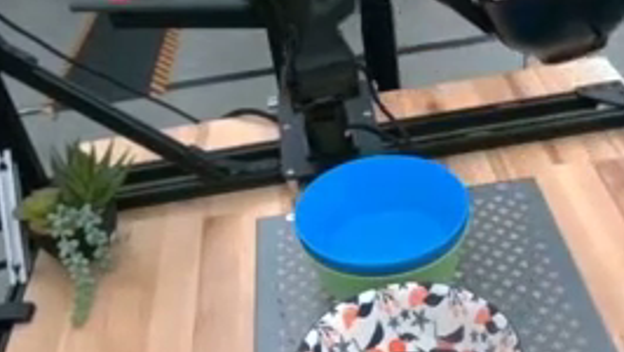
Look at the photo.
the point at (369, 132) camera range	37.6 in
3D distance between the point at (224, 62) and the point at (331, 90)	97.5 in
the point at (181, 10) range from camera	52.6 in
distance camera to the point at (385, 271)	18.5 in
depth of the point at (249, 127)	41.4 in
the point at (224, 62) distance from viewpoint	129.5 in
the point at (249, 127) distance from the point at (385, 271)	23.9 in
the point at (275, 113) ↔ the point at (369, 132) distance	6.4 in
